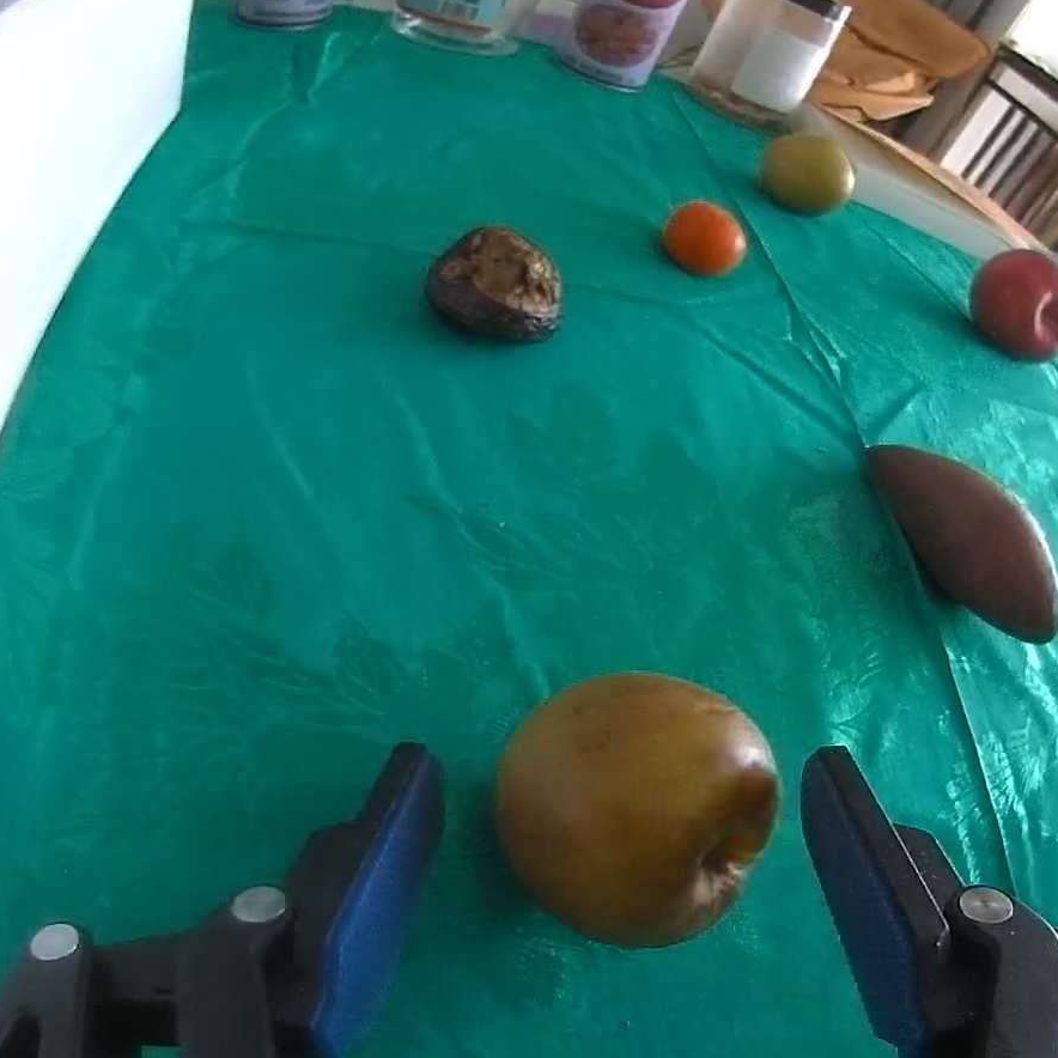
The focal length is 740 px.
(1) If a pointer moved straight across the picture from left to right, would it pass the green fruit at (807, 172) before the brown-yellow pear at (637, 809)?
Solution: no
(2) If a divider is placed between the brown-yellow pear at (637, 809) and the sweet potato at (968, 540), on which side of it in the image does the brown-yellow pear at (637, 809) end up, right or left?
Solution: left
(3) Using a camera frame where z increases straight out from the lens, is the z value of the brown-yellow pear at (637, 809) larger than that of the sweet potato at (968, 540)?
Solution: no
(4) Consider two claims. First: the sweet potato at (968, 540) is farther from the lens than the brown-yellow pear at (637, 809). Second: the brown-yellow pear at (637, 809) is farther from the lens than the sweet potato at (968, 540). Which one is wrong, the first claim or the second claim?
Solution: the second claim
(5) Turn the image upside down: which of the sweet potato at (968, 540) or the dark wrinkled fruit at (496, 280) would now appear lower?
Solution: the dark wrinkled fruit
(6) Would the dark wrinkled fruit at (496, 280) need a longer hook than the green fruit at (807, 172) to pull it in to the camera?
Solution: no
